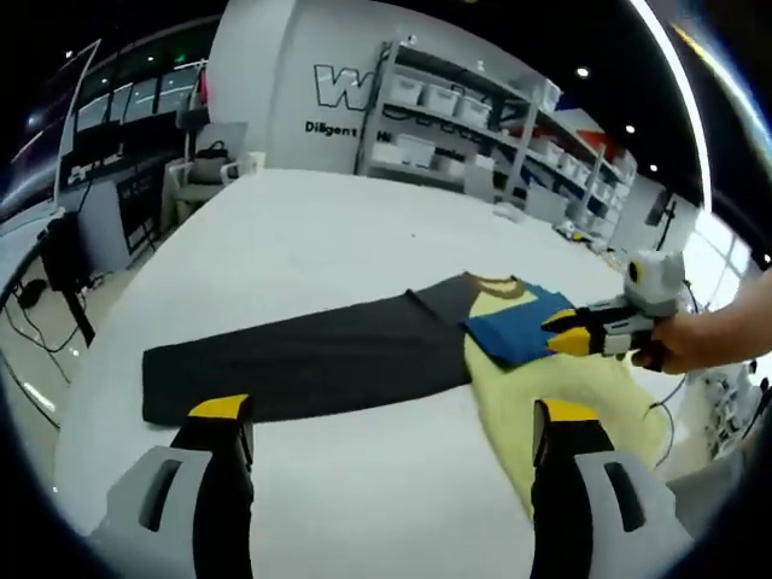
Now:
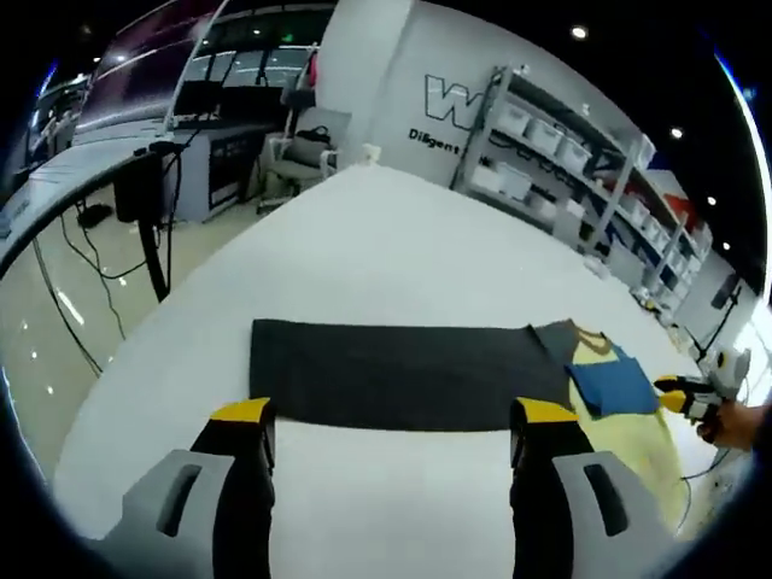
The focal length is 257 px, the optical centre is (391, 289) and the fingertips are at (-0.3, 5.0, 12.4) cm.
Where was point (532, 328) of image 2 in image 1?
[412, 293]
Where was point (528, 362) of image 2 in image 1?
[413, 327]
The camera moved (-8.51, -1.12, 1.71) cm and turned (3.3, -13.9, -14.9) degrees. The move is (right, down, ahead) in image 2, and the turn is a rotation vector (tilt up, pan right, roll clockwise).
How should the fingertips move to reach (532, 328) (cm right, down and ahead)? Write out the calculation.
In image 1: (412, 293)
Lens distortion: too large to triangulate
Estimated depth ~ 30.5 cm
Right of the camera ~ 19.1 cm
Down from the camera ~ 5.3 cm
From the fingertips = (right, down, depth) - fingertips = (19.1, 5.3, 30.5) - (-0.3, 5.0, 12.4) = (19.4, 0.3, 18.1) cm
If I closed now, would that point be between the fingertips? no
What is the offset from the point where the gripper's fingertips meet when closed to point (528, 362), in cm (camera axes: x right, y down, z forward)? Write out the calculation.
In image 1: (413, 327)
Lens distortion: too large to triangulate
Estimated depth ~ 25.8 cm
Right of the camera ~ 16.0 cm
Down from the camera ~ 8.5 cm
From the fingertips = (right, down, depth) - fingertips = (16.0, 8.5, 25.8) - (-0.3, 5.0, 12.4) = (16.3, 3.5, 13.4) cm
If I closed now, would that point be between the fingertips? no
